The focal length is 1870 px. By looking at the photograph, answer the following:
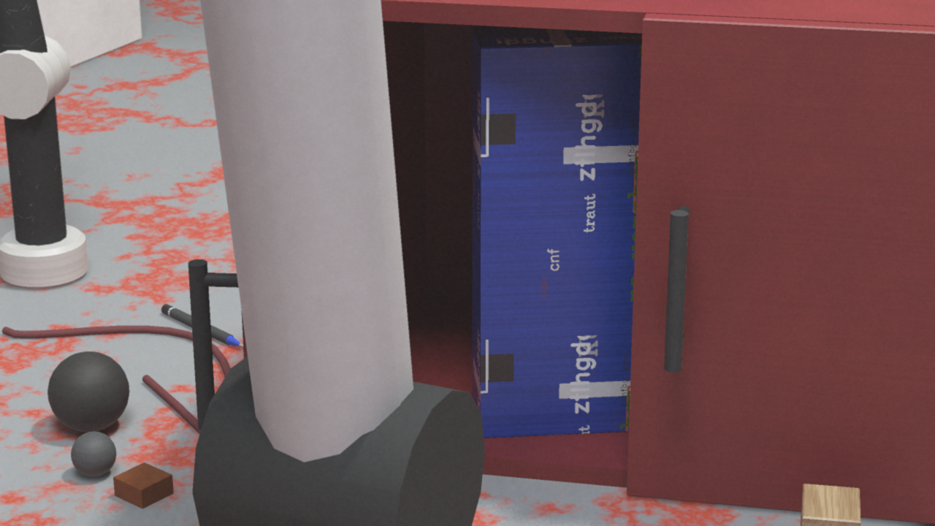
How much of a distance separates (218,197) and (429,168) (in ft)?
1.198

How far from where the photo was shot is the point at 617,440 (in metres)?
1.283

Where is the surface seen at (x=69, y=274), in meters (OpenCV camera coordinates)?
(-0.334, 0.010, 1.573)

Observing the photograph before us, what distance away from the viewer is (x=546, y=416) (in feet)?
4.211

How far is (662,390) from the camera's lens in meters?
1.200

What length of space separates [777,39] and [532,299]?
10.09 inches

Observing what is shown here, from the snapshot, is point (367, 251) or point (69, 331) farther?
point (69, 331)

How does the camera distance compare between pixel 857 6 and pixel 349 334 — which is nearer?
pixel 349 334

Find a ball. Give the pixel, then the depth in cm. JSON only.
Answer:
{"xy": [88, 391], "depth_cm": 129.2}

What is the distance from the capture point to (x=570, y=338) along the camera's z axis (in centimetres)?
126.3

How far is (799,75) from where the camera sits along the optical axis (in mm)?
1107

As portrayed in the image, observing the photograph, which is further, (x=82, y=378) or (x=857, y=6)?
(x=82, y=378)

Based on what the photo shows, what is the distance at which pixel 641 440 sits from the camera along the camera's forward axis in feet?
3.987

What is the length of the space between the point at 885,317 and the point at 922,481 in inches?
4.52

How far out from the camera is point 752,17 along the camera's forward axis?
111.6 cm

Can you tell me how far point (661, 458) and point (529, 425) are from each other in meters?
0.109

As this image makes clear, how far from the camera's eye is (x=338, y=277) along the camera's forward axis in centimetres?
83.1

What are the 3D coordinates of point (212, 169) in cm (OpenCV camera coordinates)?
(-25.3, -9.3, 185.9)
